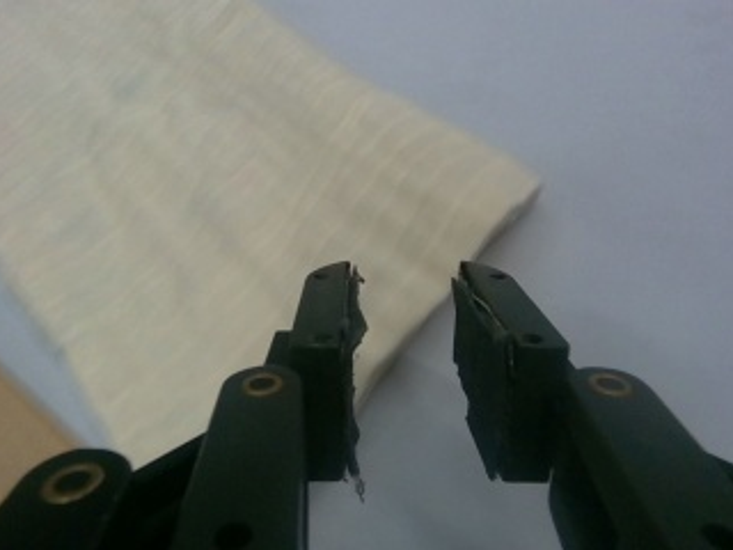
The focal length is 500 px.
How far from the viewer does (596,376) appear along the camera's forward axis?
0.071 meters

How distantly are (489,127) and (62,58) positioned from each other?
20.7cm

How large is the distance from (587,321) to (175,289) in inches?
4.98

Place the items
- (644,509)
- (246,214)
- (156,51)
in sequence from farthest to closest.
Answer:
(156,51), (246,214), (644,509)

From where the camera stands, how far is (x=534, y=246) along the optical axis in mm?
152

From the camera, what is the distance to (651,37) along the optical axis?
0.615 feet

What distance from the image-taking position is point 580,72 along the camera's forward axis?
7.22 inches

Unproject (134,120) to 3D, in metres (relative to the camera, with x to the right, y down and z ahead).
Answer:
(-0.096, -0.064, 0.203)

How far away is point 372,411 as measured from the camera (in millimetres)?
143

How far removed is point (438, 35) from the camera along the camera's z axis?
0.203 m

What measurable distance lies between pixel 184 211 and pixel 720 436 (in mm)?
172

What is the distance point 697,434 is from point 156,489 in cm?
12.5

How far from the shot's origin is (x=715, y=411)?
0.125 meters

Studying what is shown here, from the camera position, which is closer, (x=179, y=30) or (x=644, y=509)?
(x=644, y=509)

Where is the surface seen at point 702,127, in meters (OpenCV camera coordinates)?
(0.112, -0.049, 0.165)

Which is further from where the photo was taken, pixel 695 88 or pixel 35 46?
pixel 35 46

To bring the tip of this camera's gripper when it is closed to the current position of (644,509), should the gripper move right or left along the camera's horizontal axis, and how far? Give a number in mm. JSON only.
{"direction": "right", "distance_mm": 19}

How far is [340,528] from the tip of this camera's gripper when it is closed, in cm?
6.5

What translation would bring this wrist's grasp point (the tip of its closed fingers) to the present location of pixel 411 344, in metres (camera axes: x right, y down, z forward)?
(0.004, 0.013, 0.024)

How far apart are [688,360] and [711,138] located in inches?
3.13

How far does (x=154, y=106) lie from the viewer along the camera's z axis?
20.6 cm

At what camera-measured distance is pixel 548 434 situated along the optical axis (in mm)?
73

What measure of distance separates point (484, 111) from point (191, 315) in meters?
0.122

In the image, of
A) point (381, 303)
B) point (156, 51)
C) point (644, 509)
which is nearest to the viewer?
point (644, 509)

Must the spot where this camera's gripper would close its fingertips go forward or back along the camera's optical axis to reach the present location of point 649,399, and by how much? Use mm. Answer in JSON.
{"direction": "back", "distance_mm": 46}

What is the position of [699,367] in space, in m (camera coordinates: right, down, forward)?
(0.087, 0.024, 0.130)

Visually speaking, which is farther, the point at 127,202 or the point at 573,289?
the point at 127,202
